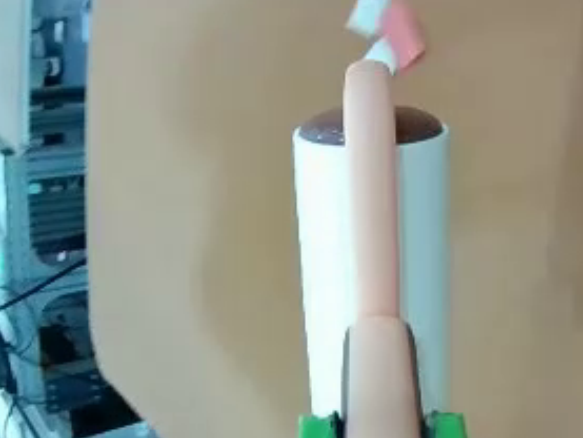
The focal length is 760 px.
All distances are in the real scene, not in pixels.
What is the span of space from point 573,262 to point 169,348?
1.327 ft

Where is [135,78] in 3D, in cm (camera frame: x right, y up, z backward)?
(-13.0, 11.6, -62.3)

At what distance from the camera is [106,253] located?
723 millimetres

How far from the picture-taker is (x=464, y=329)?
0.335 metres

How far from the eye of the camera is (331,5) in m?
0.399

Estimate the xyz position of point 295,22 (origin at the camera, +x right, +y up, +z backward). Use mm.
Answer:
(1, 112, -426)

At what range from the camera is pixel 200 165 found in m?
0.535

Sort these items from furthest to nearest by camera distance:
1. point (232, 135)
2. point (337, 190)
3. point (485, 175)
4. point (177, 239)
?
point (177, 239) > point (232, 135) > point (485, 175) > point (337, 190)

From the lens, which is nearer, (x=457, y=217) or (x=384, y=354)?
(x=384, y=354)

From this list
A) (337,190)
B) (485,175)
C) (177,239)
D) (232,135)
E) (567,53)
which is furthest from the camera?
(177,239)

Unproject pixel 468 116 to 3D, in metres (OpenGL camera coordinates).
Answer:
(0.075, 0.045, -0.323)

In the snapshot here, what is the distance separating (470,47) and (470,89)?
1.8 centimetres

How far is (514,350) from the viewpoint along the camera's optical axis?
0.310 metres

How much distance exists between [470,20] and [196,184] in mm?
277

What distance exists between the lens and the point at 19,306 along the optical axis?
64.76 inches

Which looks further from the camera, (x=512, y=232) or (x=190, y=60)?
(x=190, y=60)

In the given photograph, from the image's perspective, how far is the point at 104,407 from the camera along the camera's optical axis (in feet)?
6.657

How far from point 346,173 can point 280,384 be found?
1.066ft

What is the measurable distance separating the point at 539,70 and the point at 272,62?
0.645 feet

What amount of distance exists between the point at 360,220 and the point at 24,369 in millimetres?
1683

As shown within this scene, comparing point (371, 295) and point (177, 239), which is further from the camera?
point (177, 239)

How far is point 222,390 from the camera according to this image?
545 mm

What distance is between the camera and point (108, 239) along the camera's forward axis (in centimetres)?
71.1
